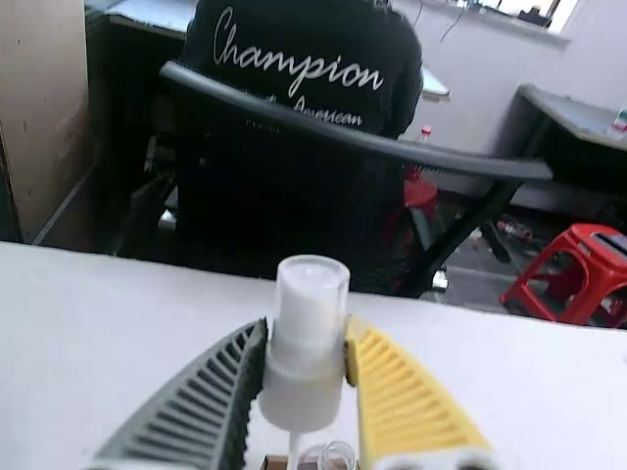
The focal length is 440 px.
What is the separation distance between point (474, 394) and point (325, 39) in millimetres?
534

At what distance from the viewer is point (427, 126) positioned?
2.123m

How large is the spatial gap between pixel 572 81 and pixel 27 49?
211.5 cm

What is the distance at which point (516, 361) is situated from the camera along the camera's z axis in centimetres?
50.2

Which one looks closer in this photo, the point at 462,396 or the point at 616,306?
the point at 462,396

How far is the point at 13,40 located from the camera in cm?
89.2

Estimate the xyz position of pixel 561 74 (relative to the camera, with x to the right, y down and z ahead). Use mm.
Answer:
(1120, -722, 2006)

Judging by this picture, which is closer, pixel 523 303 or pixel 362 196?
pixel 362 196

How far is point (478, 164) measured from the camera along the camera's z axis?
489 millimetres

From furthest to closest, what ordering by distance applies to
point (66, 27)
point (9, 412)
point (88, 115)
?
point (88, 115), point (66, 27), point (9, 412)

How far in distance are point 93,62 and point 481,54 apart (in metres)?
1.543

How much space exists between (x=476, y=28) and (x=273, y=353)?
6.857 ft

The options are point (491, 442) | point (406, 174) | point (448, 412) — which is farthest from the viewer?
point (406, 174)

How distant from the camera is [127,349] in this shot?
40.0cm

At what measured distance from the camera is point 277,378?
0.397 feet

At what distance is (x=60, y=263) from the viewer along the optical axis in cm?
46.1

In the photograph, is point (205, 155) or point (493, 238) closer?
point (205, 155)

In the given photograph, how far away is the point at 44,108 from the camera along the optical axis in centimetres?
108.0

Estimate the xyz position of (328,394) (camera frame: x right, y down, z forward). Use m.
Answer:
(0.004, 0.045, 0.124)

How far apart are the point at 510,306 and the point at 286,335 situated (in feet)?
5.863

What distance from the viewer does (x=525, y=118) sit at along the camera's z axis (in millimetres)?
2093

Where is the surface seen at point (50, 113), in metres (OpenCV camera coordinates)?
(-0.661, -0.304, 1.112)

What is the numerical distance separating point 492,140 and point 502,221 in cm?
42.1
